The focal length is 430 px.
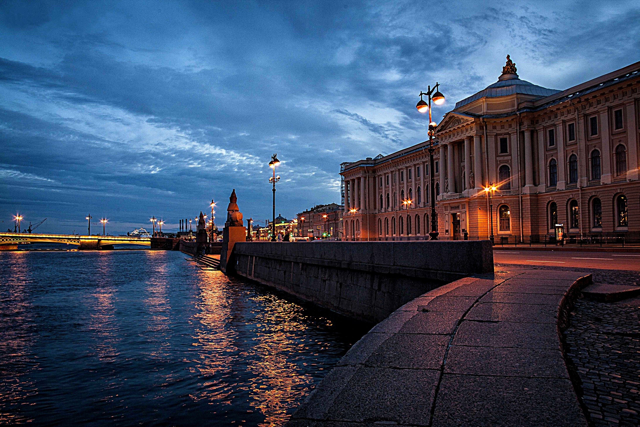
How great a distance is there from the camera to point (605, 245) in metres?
31.1

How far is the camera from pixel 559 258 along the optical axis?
17891 millimetres

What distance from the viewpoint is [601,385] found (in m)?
3.59

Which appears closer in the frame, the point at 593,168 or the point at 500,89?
the point at 593,168

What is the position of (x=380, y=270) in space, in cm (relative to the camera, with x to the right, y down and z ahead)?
(163, 153, 1152)

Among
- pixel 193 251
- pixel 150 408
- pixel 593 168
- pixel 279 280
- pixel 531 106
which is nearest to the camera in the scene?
pixel 150 408

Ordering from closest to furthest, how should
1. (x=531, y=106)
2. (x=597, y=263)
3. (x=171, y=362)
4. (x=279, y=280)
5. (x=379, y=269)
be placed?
1. (x=171, y=362)
2. (x=379, y=269)
3. (x=597, y=263)
4. (x=279, y=280)
5. (x=531, y=106)

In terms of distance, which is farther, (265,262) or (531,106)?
(531,106)

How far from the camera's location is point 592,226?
4288cm

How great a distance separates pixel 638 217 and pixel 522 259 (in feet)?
96.2

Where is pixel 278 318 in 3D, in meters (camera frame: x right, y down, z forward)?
(-1.38, 3.52, 14.39)

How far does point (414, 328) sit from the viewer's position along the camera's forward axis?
203 inches

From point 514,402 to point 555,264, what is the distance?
13388 mm

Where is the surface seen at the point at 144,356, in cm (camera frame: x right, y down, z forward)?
(-390, 318, 956)

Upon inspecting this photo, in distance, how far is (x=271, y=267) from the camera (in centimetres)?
2416

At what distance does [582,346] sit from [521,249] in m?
29.9

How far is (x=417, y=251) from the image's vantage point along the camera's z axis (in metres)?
10.2

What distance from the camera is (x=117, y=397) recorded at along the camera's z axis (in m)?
7.10

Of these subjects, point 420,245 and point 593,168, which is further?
point 593,168

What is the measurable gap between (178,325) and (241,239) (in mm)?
22034

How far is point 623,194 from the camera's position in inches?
1588

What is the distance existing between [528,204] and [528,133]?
918 centimetres

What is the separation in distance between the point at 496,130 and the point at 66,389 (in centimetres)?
5677
